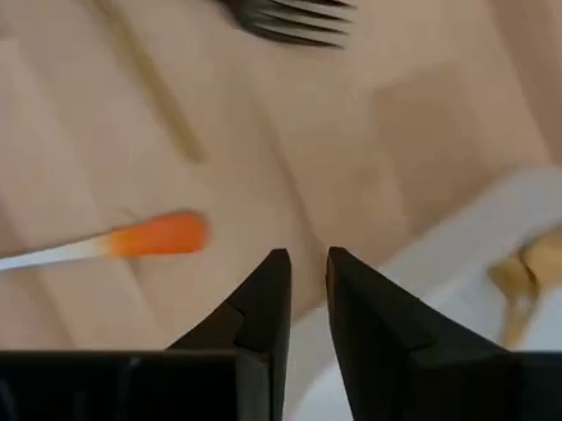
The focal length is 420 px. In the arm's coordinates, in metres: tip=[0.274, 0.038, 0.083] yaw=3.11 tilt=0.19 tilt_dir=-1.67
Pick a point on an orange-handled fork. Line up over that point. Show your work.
Orange-handled fork: pixel (171, 234)
Where the gripper would land: (292, 194)
Error right in the image ≈ -0.059 m
Error up in the image ≈ -0.020 m
Image right, in the arm's axes = (cos(yaw), sin(yaw)) = (cos(3.11), sin(3.11)) = (-1.000, 0.032)
Image up, in the arm's axes = (-sin(yaw), cos(yaw)) = (-0.032, -1.000)
Move = error right · image right + error up · image up = -0.059 · (-1.000, 0.032) + (-0.020) · (-0.032, -1.000) = (0.060, 0.018) m
New position = tip + move = (0.274, 0.038) + (0.060, 0.018) = (0.334, 0.056) m
Distance to move = √(0.060² + 0.018²) = 0.063 m
Already lined up (within 0.02 m)? 0.063 ≥ 0.02, so no
